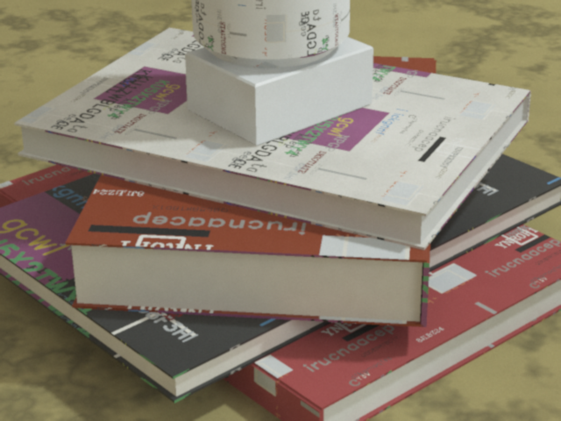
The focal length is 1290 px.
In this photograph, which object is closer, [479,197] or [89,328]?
[89,328]

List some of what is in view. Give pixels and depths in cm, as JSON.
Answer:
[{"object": "box", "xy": [279, 91], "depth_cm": 49.1}]

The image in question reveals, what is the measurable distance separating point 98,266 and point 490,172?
190 millimetres

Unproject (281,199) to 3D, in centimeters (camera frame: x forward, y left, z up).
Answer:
(47.3, 0.0, 0.4)

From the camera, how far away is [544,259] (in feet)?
1.710

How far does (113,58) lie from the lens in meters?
0.763

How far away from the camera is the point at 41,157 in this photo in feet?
1.702

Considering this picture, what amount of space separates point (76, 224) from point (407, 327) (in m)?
0.127

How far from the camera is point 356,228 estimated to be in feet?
1.521

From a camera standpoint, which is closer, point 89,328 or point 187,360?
point 187,360

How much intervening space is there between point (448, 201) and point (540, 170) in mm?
108

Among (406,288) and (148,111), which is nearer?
(406,288)

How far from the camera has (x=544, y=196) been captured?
55.3 cm

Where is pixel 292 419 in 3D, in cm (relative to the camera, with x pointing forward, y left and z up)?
(45.1, -0.4, -7.3)

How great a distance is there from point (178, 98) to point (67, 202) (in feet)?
0.212

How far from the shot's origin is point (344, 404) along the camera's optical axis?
448 millimetres

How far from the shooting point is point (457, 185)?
1.571 feet

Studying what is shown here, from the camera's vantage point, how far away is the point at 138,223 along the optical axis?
18.58 inches
